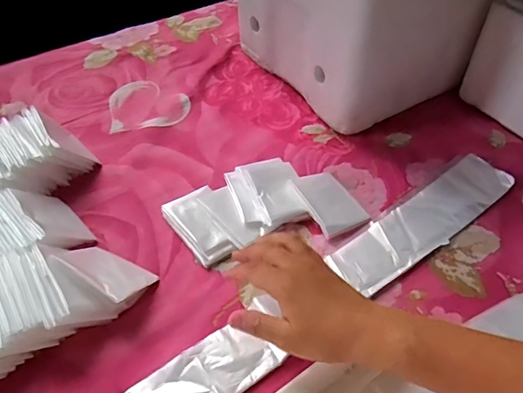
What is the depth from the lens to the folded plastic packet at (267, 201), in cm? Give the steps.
Edge pixels: (251, 163), (274, 229)
True size across the view: about 8.3 cm
Size in the image = sqrt((274 - 251)^2 + (229 - 163)^2) = 70 px
Focal length: about 450 px
Depth = focal length * true size / size in the image = 450 * 8.3 / 70 = 53.4 cm
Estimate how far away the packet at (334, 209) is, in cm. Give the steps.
Edge pixels: (306, 175), (350, 230)
True size across the view: about 8.3 cm
Size in the image = sqrt((350 - 306)^2 + (230 - 175)^2) = 70 px
Depth = focal length * true size / size in the image = 450 * 8.3 / 70 = 53.4 cm
